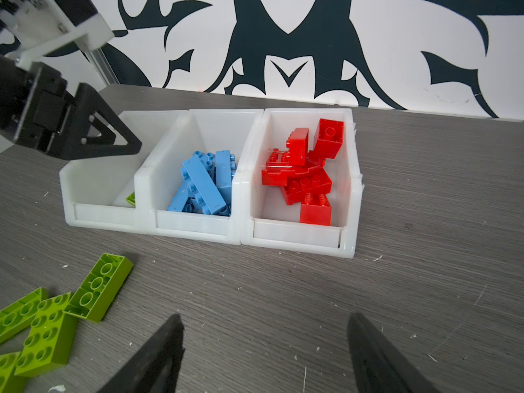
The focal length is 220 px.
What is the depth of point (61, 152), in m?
0.196
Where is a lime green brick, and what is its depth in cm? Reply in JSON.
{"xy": [94, 296], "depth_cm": 23.4}
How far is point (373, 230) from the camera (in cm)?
27.0
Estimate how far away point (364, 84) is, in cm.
45.8
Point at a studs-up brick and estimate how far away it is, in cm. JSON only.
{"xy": [46, 351], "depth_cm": 20.3}
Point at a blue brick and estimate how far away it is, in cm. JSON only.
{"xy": [194, 174], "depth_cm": 26.5}
